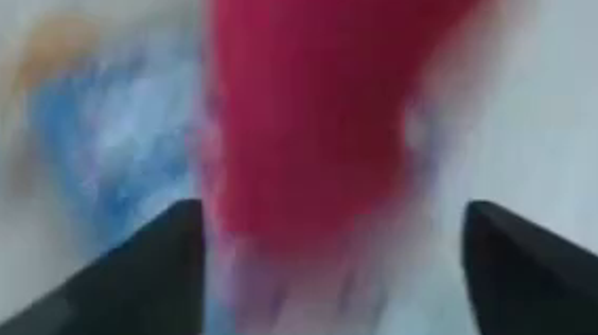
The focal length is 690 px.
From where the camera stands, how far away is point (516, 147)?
348mm

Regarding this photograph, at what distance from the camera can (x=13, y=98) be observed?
32.4 cm

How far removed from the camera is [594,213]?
338 millimetres

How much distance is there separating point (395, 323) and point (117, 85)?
159mm

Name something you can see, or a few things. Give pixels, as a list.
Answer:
- blurred pink-red tube (357, 20)

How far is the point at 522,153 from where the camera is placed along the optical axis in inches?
13.66

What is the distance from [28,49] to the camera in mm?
346

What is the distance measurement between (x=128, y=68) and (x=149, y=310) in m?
0.237

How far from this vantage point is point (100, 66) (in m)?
0.292

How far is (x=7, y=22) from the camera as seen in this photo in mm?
333

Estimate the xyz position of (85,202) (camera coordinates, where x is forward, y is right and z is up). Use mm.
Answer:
(260, -81, -13)

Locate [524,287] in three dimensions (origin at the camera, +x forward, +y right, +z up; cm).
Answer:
(8.7, 2.8, -1.5)

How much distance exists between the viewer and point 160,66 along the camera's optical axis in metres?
0.301
